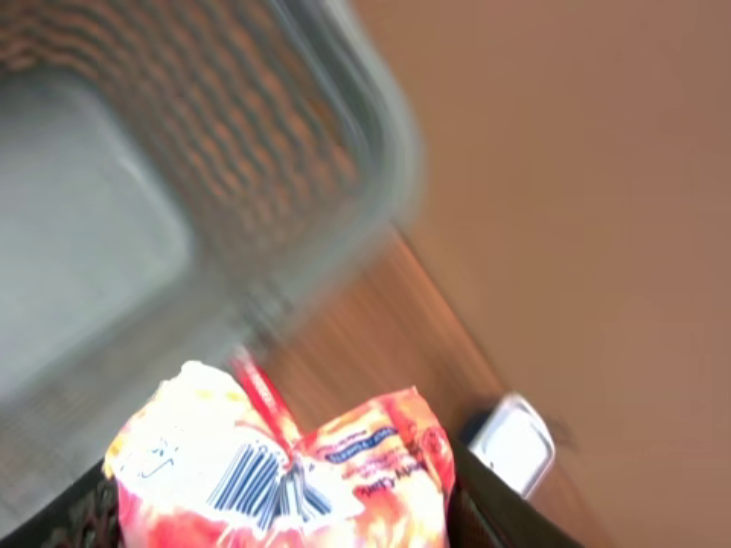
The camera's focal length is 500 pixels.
1. What lateral offset separates the grey basket at pixel column 107, row 169 from the gripper's fingertips?
Left: 17.4 cm.
2. How much approach distance remains between the fingertips and the grey basket at pixel column 107, row 169?
Approx. 38.5 cm.
